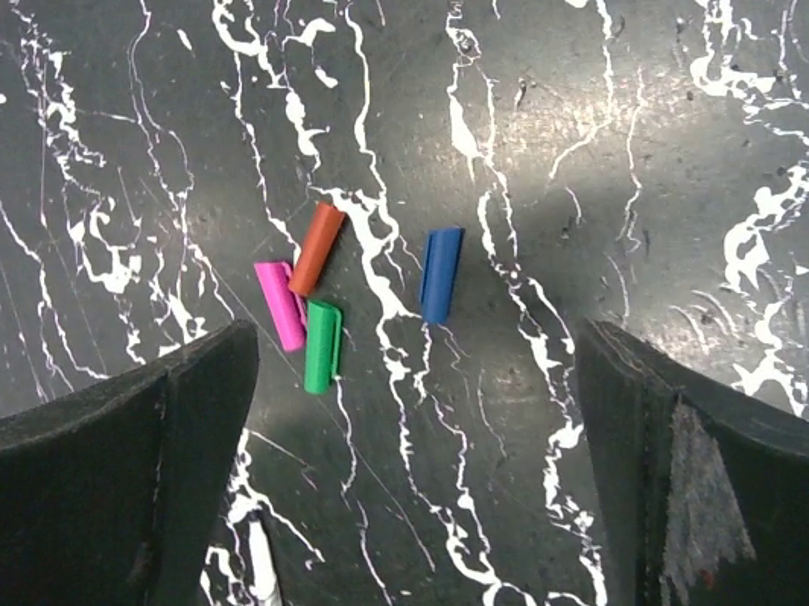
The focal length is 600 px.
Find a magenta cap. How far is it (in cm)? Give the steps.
Pixel: (286, 307)
Endpoints: (271, 263), (301, 347)
Span in pixels = √((301 − 271)² + (347 − 263)²) = 89 px
Physical span ≈ 4.0 cm
Depth = focal length × physical span ÷ span in pixels = 600 × 4.0 ÷ 89 = 27.0 cm
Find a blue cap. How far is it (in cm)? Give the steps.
Pixel: (441, 257)
Endpoints: (430, 322), (446, 228)
Span in pixels = √((446 − 430)² + (322 − 228)²) = 95 px
Physical span ≈ 4.1 cm
Depth = focal length × physical span ÷ span in pixels = 600 × 4.1 ÷ 95 = 25.9 cm
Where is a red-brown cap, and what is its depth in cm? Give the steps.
Pixel: (327, 220)
Endpoints: (299, 295), (332, 205)
Span in pixels = √((332 − 299)² + (295 − 205)²) = 96 px
Physical span ≈ 4.2 cm
Depth = focal length × physical span ÷ span in pixels = 600 × 4.2 ÷ 96 = 26.2 cm
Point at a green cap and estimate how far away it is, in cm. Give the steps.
Pixel: (323, 315)
Endpoints: (321, 392), (325, 303)
Span in pixels = √((325 − 321)² + (392 − 303)²) = 89 px
Physical span ≈ 4.1 cm
Depth = focal length × physical span ÷ span in pixels = 600 × 4.1 ÷ 89 = 27.6 cm
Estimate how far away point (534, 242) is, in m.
0.25
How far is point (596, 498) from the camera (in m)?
0.26
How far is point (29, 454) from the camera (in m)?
0.07
